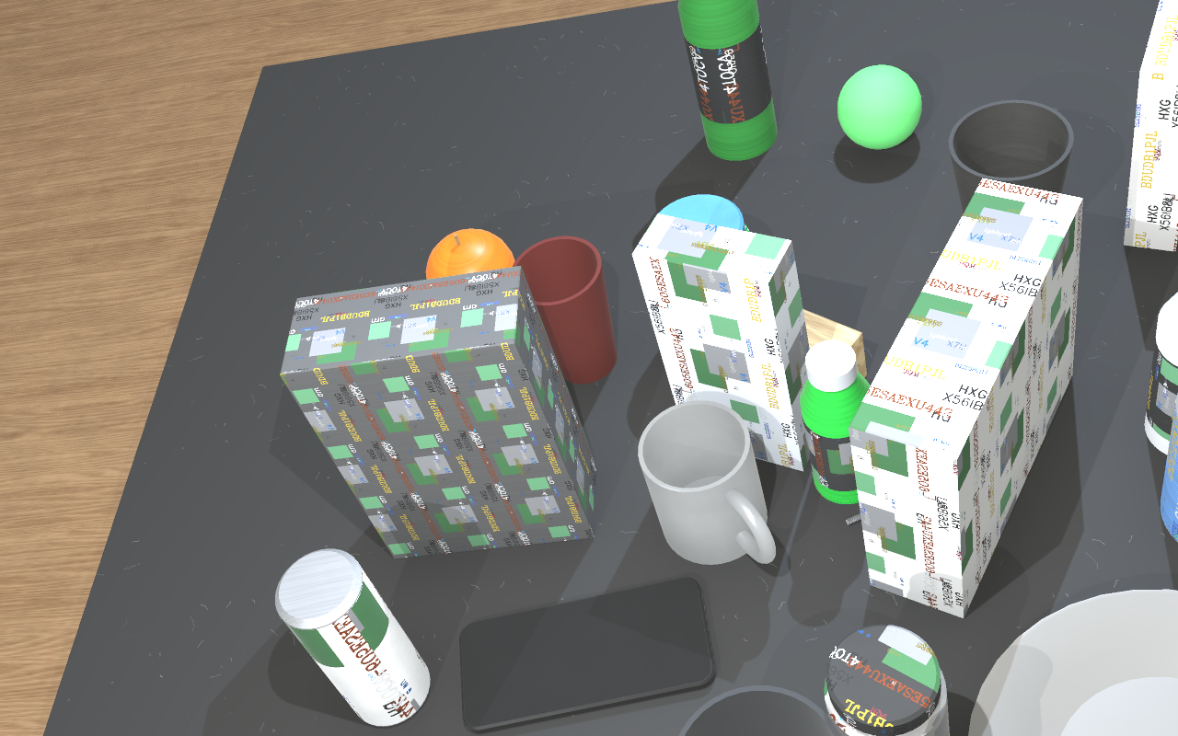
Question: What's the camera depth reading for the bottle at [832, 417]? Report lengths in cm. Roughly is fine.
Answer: It's 83 centimeters away.

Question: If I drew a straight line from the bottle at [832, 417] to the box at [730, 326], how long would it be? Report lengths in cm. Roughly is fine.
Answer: I get 8 centimeters.

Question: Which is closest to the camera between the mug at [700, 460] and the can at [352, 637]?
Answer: The can is closest.

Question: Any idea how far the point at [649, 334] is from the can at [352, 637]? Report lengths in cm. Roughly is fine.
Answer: Around 35 centimeters.

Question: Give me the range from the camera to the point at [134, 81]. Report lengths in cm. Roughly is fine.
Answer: 290 centimeters or so.

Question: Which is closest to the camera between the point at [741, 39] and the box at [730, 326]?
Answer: The box at [730, 326], by the look of it.

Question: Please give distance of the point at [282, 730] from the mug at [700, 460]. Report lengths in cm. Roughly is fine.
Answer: That's roughly 32 centimeters.

